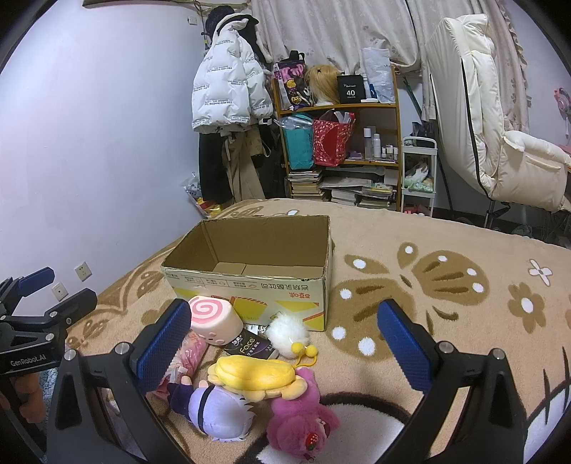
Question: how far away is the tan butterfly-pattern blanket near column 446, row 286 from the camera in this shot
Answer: ~12.0 inches.

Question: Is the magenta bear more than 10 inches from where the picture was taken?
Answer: No.

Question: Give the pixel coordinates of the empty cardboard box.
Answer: column 250, row 286

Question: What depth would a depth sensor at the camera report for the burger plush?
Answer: I don't see the burger plush anywhere in the frame.

